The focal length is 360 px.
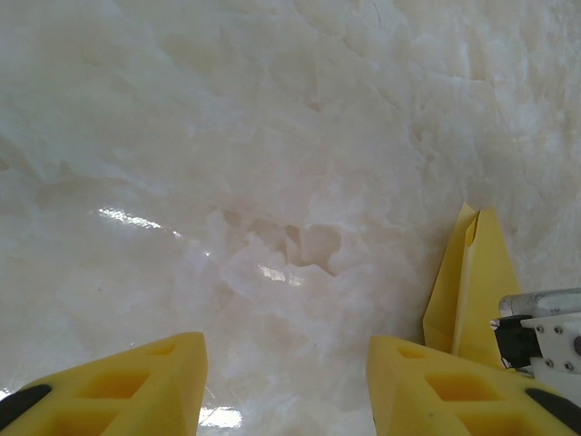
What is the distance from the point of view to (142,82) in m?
0.148

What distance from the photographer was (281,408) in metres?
0.200

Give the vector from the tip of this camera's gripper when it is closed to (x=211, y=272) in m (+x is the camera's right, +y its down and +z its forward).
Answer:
(-0.036, -0.009, 0.078)

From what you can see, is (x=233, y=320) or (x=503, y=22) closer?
(x=233, y=320)

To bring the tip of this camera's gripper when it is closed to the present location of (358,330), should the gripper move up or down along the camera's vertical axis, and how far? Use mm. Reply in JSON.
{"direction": "down", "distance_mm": 35}

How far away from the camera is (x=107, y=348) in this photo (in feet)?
0.494

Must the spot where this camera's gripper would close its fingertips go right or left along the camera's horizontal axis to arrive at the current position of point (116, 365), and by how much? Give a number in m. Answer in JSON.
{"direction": "left", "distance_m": 0.035}

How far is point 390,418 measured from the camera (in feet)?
0.246

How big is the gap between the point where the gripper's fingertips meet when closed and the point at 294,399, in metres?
0.130

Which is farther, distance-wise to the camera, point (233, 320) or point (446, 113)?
point (446, 113)

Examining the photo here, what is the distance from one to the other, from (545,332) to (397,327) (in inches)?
3.96

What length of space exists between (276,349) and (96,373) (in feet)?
0.446

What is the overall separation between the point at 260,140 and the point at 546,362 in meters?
0.166

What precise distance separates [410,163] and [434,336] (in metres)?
0.129

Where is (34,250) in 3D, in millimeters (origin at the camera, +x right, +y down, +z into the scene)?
(-95, 11, 134)

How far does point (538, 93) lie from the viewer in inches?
12.40

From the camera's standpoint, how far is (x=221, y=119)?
0.548 feet

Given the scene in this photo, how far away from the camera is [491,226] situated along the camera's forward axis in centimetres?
28.5

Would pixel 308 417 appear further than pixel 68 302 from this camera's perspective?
Yes

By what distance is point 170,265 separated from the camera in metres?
0.161

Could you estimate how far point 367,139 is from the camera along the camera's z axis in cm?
21.4

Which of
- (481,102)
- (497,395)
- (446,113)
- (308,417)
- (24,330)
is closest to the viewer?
(497,395)

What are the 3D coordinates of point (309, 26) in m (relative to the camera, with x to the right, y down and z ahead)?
(0.013, -0.102, 0.187)

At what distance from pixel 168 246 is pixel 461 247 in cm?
22.0

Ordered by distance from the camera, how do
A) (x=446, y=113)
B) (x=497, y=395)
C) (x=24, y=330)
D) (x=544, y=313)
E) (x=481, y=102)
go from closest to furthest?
(x=497, y=395) → (x=24, y=330) → (x=544, y=313) → (x=446, y=113) → (x=481, y=102)

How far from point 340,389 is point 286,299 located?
0.076 metres

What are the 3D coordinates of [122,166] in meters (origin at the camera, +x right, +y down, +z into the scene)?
(-0.067, -0.023, 0.147)
